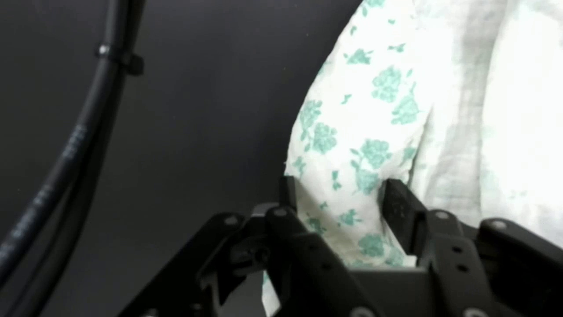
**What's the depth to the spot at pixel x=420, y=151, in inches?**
about 6.5 in

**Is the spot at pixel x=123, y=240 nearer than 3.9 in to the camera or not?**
no

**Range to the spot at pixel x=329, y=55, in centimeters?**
about 16.7 cm

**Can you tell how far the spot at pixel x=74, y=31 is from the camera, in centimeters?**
about 18.5 cm

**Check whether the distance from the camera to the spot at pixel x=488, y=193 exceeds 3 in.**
yes

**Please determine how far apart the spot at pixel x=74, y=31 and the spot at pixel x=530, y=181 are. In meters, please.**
about 0.252 m

